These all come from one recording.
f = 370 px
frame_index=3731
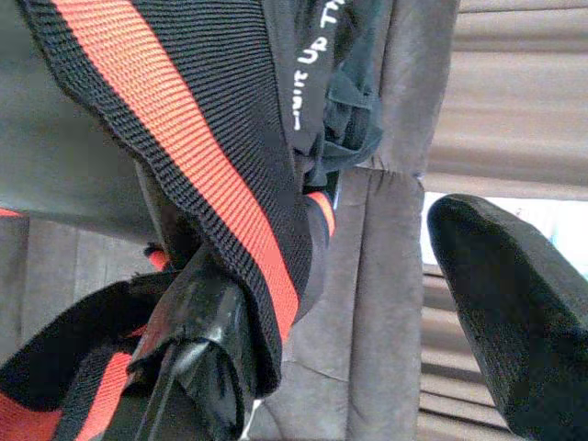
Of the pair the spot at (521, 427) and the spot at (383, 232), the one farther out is the spot at (383, 232).
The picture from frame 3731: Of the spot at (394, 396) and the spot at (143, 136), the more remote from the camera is the spot at (394, 396).
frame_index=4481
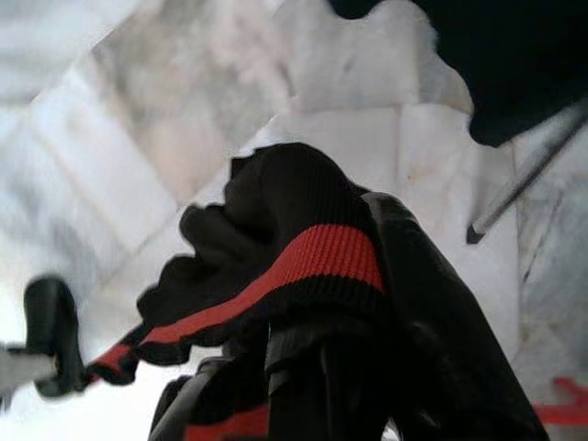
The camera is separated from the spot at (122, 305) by 24 inches.
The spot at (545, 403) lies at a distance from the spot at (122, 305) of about 31 inches.
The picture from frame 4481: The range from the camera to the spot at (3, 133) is 24 inches.
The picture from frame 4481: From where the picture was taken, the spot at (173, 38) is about 26 inches away.
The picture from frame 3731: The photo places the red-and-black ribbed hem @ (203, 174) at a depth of 3 inches.
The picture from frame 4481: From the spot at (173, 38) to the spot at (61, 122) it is 9 inches.
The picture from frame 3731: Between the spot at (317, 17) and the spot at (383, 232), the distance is 34 inches.
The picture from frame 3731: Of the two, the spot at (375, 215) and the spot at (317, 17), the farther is the spot at (375, 215).
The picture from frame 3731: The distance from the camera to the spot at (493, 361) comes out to 3 inches.
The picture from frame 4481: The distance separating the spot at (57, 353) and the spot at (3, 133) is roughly 15 inches.
